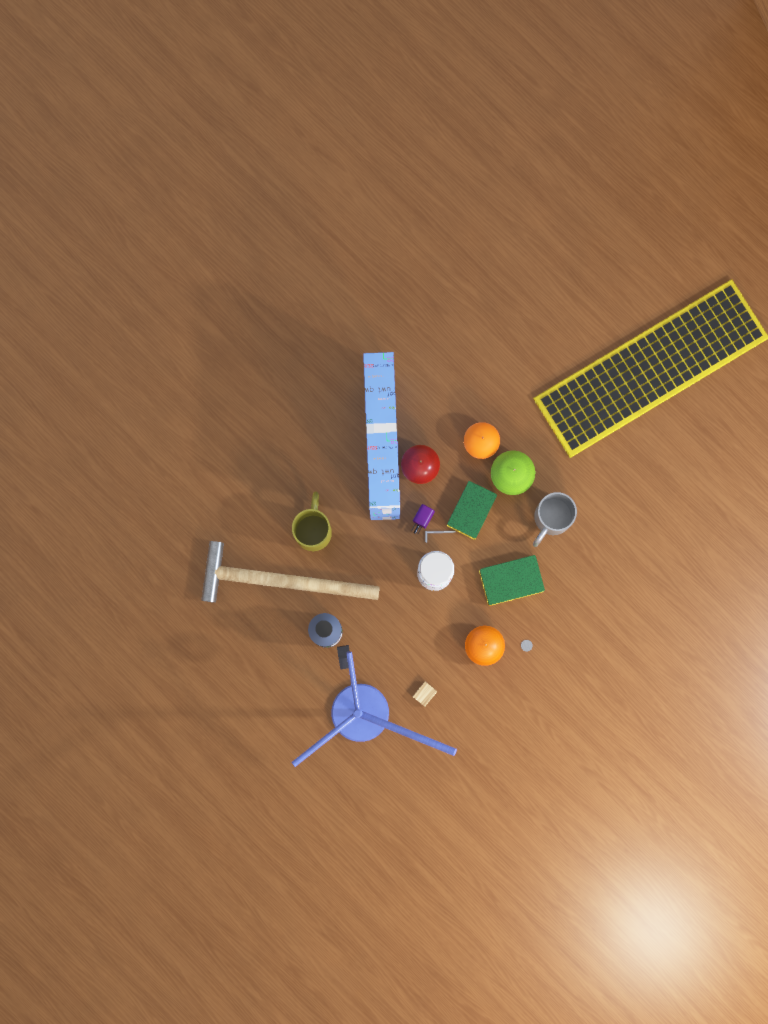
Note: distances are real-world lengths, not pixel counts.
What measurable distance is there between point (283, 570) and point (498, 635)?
0.414 metres

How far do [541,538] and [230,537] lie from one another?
57.2 centimetres

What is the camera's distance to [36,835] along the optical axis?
3.287 m

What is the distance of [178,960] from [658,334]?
1440 millimetres

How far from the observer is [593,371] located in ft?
11.000

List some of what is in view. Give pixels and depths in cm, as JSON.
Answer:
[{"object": "keyboard", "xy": [650, 368], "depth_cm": 335.6}, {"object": "hammer", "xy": [274, 579], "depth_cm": 330.7}]

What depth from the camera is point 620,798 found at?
3.288 meters

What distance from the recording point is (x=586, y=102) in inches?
134.80

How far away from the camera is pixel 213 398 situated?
3.369 metres

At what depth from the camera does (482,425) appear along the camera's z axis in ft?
10.852

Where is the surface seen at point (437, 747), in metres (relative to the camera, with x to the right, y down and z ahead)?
(0.090, 0.398, 3.065)

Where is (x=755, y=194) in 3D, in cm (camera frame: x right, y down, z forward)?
(69.8, -59.6, 340.4)

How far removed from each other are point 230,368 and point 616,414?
721 millimetres

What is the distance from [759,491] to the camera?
3.345 meters

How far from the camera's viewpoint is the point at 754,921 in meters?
3.264
